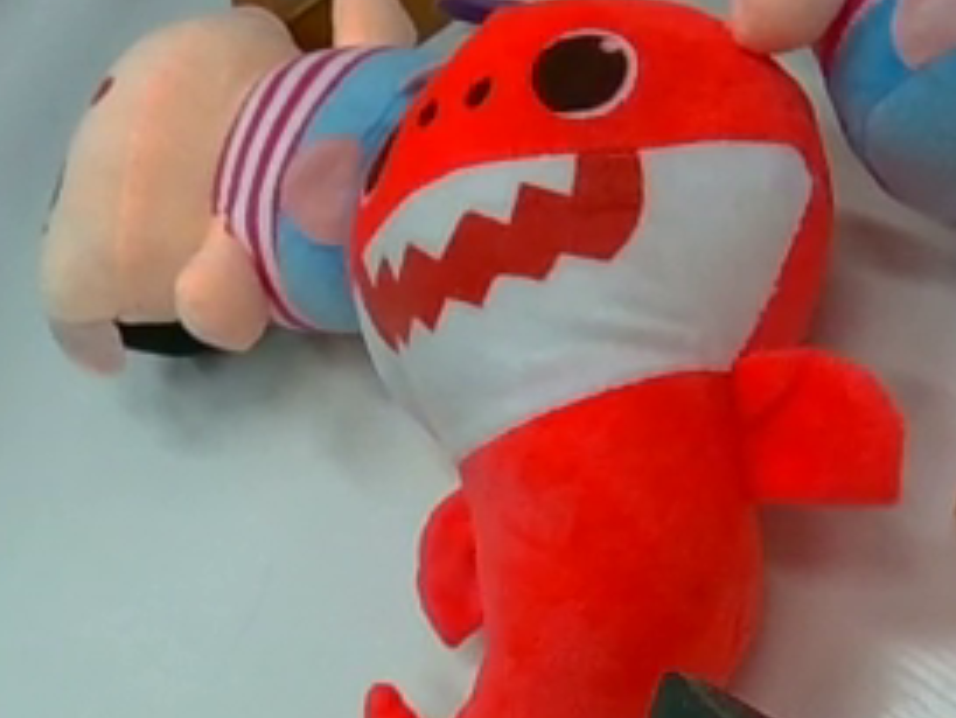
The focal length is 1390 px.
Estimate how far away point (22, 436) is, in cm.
56.4
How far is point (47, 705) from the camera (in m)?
0.481
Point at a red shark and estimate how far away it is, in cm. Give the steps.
Pixel: (593, 218)
Endpoints: (461, 475), (898, 465)
Apparent size = sqrt((898 - 461)^2 + (475 - 465)^2) = 437 px
Physical size: about 9.1 cm
Distance = focal length * physical size / apparent size = 1390 * 9.1 / 437 = 28.9 cm
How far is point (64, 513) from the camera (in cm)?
52.3
